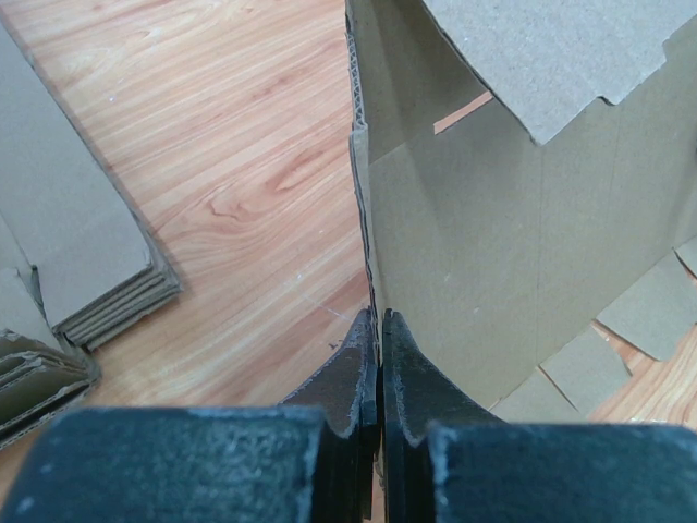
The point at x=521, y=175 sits 18.7cm from the camera.
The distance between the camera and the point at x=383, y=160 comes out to 13.5cm.
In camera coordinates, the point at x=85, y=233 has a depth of 26.9cm.
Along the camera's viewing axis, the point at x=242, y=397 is 25.5cm out.
